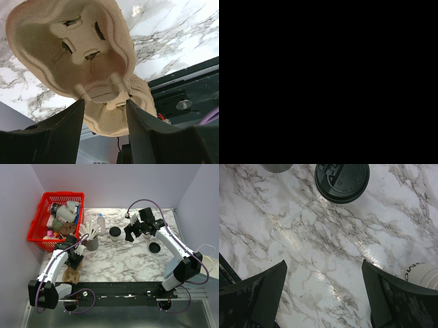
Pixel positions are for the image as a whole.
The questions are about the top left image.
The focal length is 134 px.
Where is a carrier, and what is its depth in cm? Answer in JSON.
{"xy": [69, 44], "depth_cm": 16.0}
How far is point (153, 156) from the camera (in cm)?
6.0
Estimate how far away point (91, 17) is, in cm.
14.0
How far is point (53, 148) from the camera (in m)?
0.067
